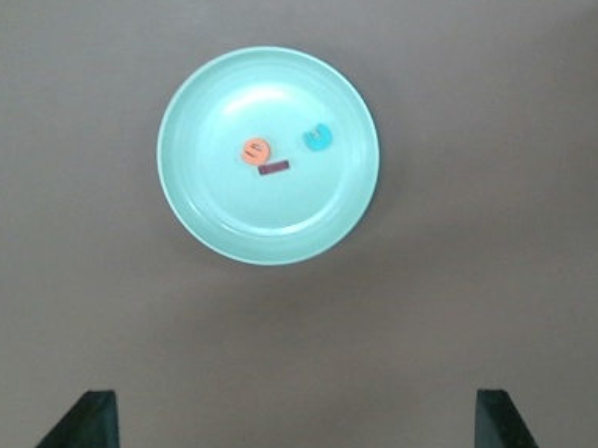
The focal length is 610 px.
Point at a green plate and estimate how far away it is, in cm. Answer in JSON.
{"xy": [267, 136], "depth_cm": 55.6}
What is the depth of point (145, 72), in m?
0.549
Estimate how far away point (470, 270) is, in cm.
59.5
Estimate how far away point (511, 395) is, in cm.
61.6
